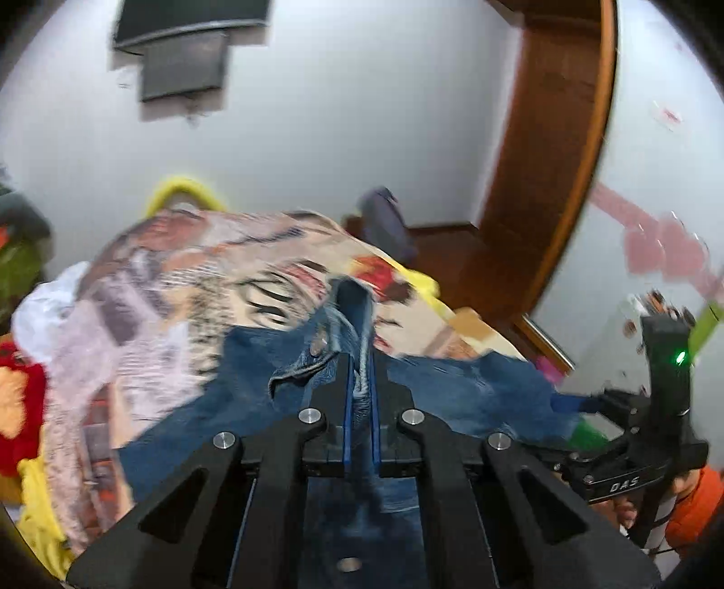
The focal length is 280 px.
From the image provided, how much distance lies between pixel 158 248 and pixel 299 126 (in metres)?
1.022

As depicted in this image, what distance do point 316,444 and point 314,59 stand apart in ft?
4.935

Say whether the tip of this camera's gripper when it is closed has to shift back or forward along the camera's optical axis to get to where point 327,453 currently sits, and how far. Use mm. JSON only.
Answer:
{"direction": "back", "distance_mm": 65}

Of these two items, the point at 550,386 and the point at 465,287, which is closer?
the point at 550,386

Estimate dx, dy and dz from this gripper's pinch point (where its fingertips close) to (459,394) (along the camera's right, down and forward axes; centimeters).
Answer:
(13.5, 10.7, 22.4)

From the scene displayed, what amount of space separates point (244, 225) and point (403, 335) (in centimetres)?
47.8

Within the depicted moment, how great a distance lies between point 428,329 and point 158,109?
1.399 metres

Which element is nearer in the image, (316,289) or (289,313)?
(289,313)

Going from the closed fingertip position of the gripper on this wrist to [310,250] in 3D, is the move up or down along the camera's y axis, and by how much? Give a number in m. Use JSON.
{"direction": "up", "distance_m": 0.130}

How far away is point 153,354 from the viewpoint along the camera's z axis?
1.099ft

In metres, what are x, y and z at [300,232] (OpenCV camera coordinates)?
(-0.156, -0.153, 0.680)

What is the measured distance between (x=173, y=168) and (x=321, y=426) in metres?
1.441

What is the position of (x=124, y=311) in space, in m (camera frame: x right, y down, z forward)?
(-0.463, 0.037, 0.393)

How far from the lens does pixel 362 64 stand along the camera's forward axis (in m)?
1.088

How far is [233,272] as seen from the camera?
0.500 m

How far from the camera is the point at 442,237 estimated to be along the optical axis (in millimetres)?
2108

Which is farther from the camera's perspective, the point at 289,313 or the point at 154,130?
the point at 154,130

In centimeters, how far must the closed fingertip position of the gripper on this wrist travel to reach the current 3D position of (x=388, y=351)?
30.1

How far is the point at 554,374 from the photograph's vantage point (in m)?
1.034

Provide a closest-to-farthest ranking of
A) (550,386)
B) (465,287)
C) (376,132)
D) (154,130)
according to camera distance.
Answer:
(550,386) → (154,130) → (376,132) → (465,287)

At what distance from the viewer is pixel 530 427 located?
0.302 metres

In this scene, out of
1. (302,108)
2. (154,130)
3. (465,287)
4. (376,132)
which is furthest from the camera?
(465,287)

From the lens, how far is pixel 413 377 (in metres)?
0.370

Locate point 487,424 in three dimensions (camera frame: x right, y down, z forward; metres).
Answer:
(0.167, 0.176, 0.315)

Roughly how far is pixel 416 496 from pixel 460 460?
252mm

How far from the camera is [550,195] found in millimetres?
1472

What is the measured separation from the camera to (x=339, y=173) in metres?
1.465
